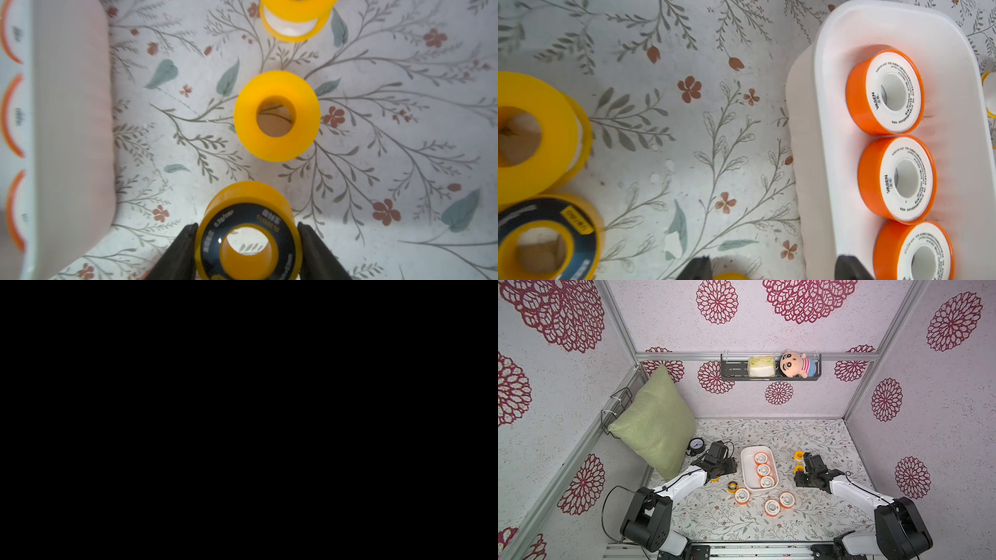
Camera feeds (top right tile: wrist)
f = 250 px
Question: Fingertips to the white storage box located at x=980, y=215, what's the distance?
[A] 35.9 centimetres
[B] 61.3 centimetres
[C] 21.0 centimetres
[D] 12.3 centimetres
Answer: C

